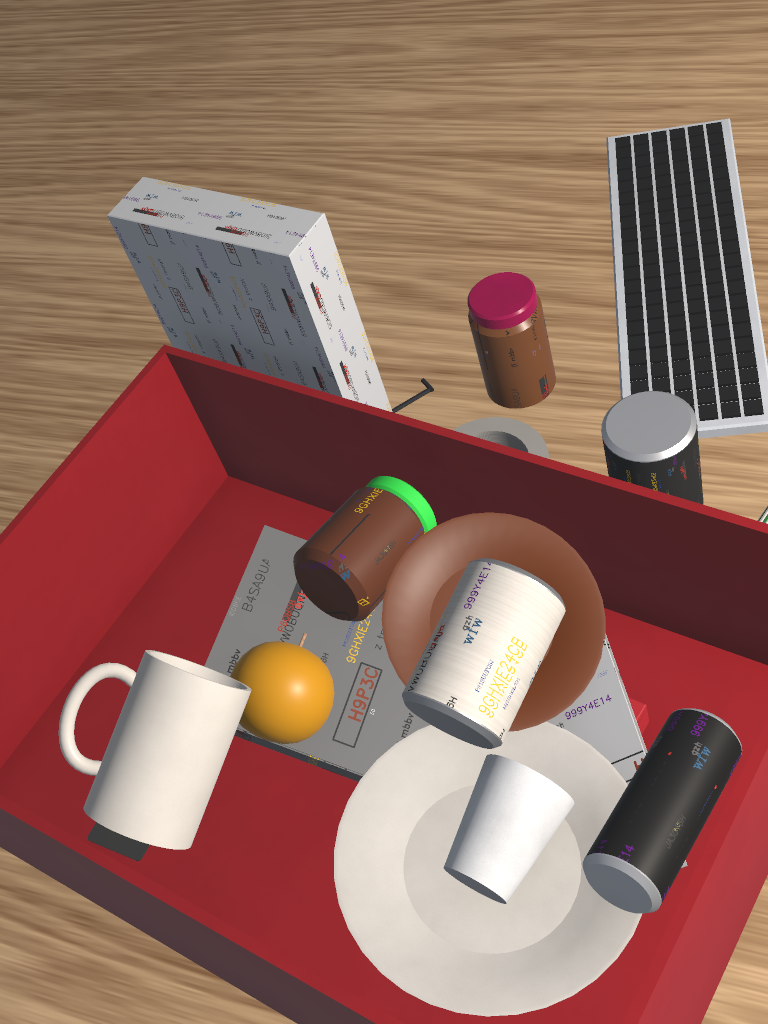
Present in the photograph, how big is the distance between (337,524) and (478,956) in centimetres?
31.8

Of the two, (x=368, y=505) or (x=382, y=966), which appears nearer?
(x=382, y=966)

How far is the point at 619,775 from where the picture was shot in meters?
0.89

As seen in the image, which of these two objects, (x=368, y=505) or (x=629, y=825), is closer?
(x=629, y=825)

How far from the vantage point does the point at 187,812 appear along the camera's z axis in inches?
33.72

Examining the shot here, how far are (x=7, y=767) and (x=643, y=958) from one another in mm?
545

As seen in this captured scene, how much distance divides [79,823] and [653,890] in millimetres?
483

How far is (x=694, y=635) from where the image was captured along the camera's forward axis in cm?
102.3

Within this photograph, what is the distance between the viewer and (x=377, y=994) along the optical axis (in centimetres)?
91.3

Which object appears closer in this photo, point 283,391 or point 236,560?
point 283,391

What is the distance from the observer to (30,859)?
40.04 inches

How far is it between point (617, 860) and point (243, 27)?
134.8cm

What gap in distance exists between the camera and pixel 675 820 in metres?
0.82

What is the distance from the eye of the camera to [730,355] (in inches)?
46.57

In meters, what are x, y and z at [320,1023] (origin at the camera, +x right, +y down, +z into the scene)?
(-0.041, 0.330, 0.852)

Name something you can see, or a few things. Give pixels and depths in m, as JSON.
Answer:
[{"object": "jar", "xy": [361, 547], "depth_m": 0.959}, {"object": "keyboard", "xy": [686, 276], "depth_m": 1.258}]

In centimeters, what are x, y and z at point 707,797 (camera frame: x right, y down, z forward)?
(20.5, 18.1, 83.7)

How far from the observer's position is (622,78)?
150.6 centimetres
